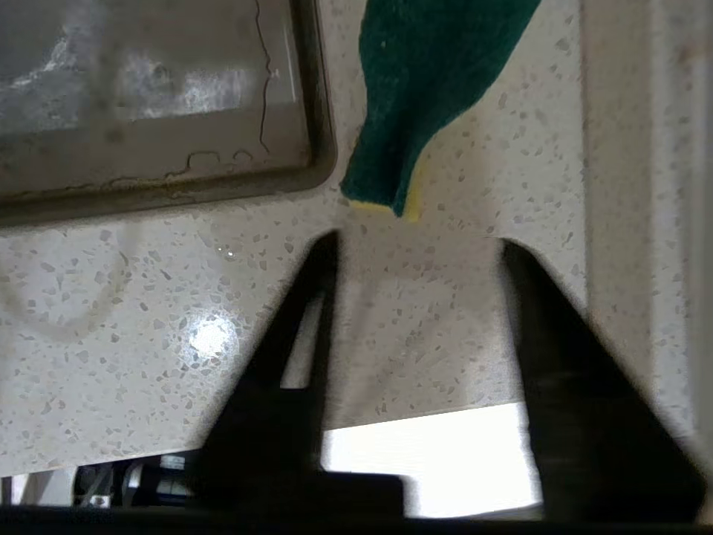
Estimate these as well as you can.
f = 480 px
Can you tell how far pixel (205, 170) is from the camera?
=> 39.5 cm
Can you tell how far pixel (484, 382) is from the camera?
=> 20.9 cm
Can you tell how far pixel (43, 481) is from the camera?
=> 20.7 cm
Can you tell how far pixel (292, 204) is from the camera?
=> 19.5 cm
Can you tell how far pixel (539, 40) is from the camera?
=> 18.5 cm
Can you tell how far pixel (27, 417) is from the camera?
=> 20.3 cm
